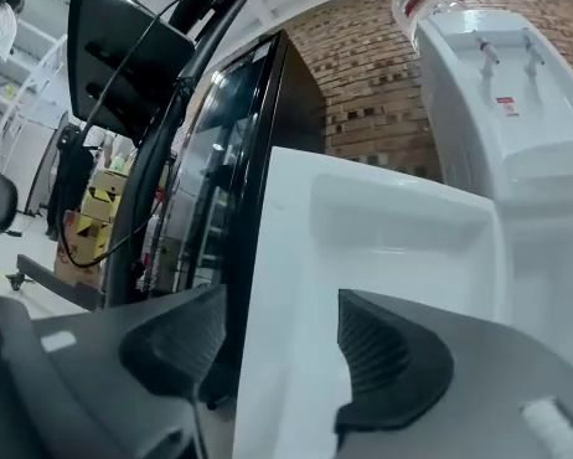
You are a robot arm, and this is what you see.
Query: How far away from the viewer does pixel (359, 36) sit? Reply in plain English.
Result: The depth of pixel (359, 36) is 71.6 centimetres.
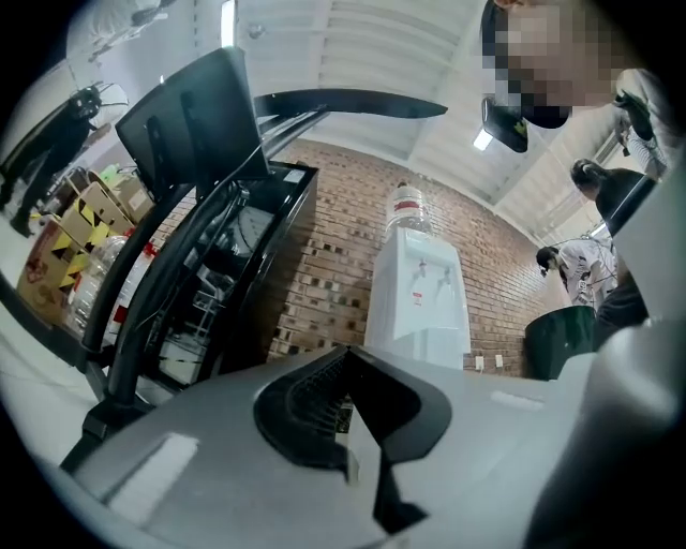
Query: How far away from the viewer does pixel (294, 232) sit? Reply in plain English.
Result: The depth of pixel (294, 232) is 59.5 centimetres.
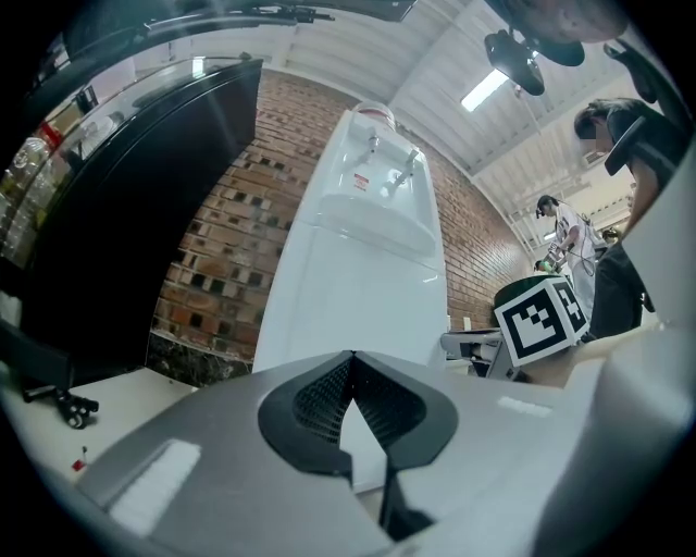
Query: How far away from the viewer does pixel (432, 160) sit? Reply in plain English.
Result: The depth of pixel (432, 160) is 144.0 centimetres.
